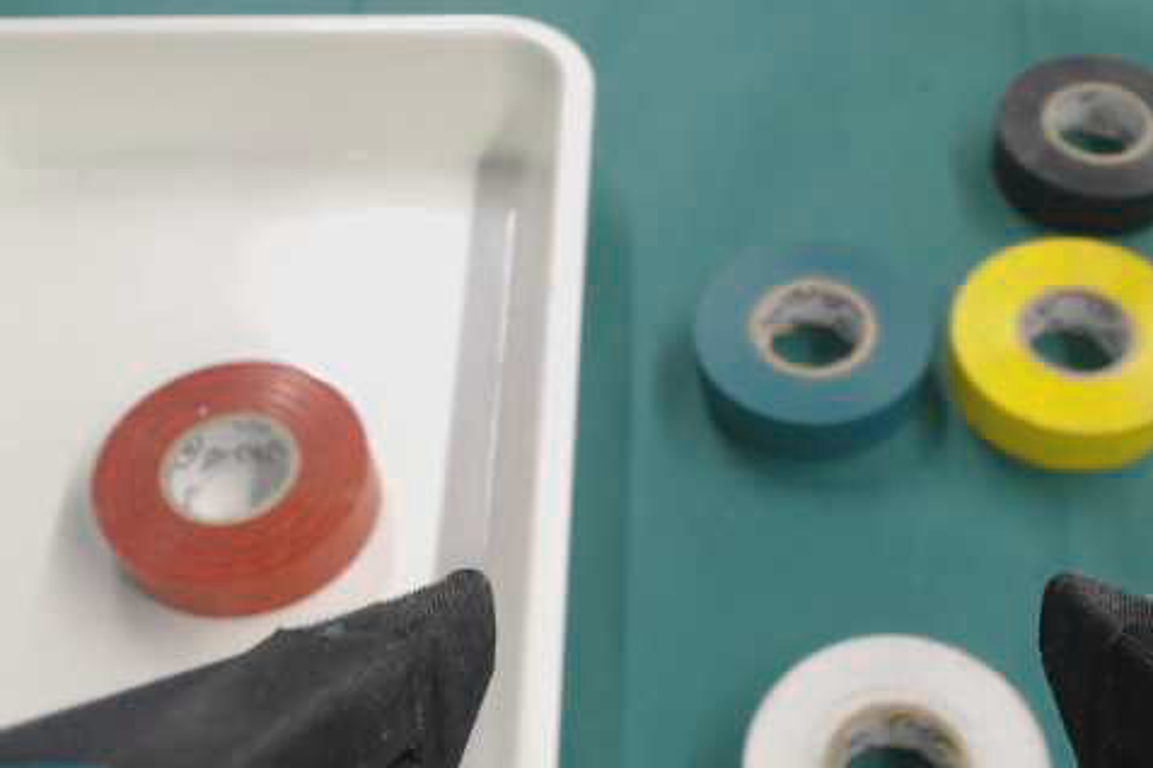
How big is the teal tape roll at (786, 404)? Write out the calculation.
Physical span: about 7.0 cm
Edge pixels: (697, 350), (931, 350)
Span in pixels = 931 - 697 = 234 px
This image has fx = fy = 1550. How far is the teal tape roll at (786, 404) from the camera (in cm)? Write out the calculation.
Depth = focal length * physical span / span in pixels = 1550 * 7.0 / 234 = 46.4 cm
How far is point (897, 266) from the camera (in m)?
0.476
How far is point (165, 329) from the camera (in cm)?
48.7
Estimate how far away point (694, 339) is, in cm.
46.4
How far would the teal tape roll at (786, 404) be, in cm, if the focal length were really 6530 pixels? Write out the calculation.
Depth = focal length * physical span / span in pixels = 6530 * 7.0 / 234 = 195.3 cm
